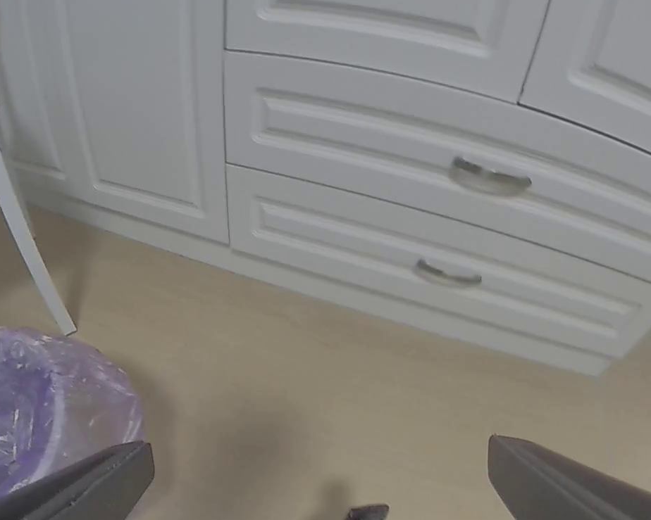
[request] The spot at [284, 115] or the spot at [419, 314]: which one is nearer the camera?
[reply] The spot at [284, 115].
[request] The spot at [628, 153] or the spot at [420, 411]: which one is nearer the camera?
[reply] The spot at [628, 153].
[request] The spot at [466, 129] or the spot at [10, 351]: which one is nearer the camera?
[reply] The spot at [10, 351].
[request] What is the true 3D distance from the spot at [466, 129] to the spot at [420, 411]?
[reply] ~0.438 m.
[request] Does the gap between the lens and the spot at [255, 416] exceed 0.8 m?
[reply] No.
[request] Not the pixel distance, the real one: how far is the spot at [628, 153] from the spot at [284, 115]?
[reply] ~0.474 m.
